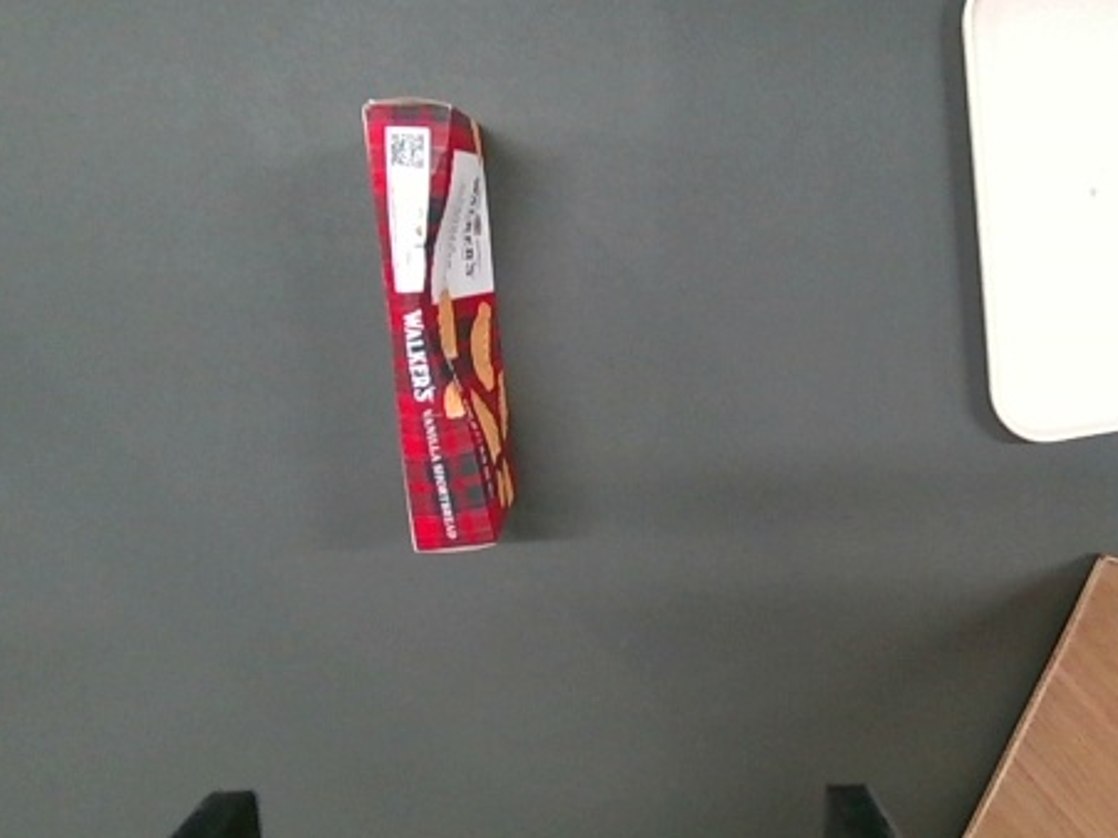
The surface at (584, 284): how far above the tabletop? Approximately 0.0 cm.
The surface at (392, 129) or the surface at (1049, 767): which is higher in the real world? The surface at (392, 129).
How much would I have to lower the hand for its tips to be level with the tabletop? Approximately 41.1 cm.
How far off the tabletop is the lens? Approximately 55.7 cm.
